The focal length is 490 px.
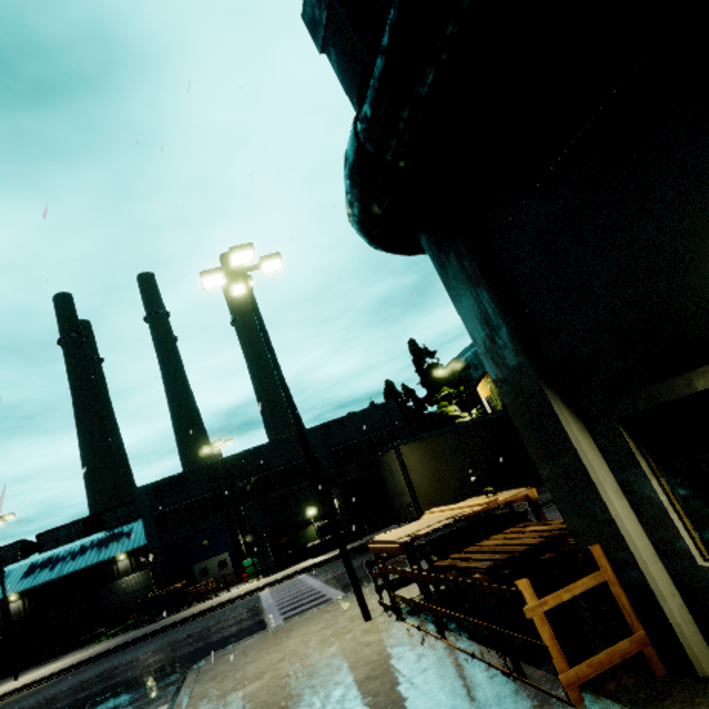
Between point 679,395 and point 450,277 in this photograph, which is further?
point 450,277

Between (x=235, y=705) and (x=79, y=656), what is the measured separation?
2774 cm

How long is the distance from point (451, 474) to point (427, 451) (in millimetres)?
1180

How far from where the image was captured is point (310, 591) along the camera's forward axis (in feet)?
71.1

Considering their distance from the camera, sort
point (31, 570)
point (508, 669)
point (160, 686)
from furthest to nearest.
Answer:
point (31, 570)
point (160, 686)
point (508, 669)

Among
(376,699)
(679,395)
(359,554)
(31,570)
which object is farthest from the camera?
(31,570)

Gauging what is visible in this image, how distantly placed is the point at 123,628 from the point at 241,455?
51.1ft

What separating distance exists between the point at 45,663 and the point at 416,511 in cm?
3474

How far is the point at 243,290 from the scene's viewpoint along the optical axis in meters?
15.2

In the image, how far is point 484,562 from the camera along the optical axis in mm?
7419

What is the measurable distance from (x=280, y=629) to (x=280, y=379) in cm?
751

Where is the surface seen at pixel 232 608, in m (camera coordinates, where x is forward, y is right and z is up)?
(26.23, -6.68, -13.65)

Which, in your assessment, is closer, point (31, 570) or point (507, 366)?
point (507, 366)

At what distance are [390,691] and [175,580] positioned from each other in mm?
37878

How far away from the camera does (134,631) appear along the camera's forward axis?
31.4 m

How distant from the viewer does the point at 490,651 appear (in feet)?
24.4

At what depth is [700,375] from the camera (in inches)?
176

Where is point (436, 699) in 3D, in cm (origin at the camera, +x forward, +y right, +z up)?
(653, 101, -441)

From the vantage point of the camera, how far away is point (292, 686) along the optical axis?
9045 mm

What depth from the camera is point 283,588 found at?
26.5 meters

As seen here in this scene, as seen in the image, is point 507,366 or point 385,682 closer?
point 507,366

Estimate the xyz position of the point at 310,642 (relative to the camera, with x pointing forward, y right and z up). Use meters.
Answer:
(11.75, -1.10, -6.81)

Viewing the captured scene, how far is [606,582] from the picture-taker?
5.82 meters
